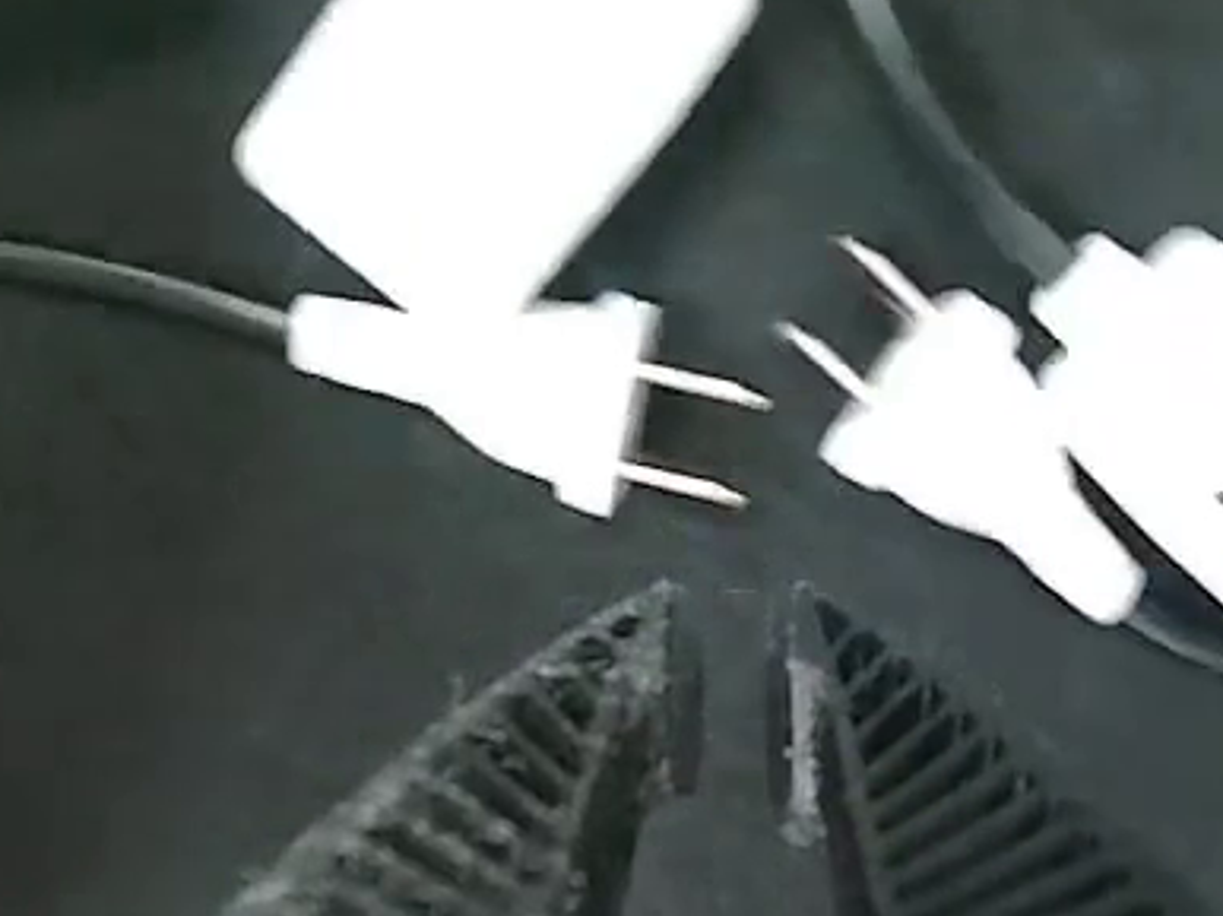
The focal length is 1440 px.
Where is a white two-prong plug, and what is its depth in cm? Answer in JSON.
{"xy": [945, 432], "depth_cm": 16.2}
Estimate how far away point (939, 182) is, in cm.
16.4
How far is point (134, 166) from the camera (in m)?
0.17
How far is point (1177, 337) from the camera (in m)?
0.15
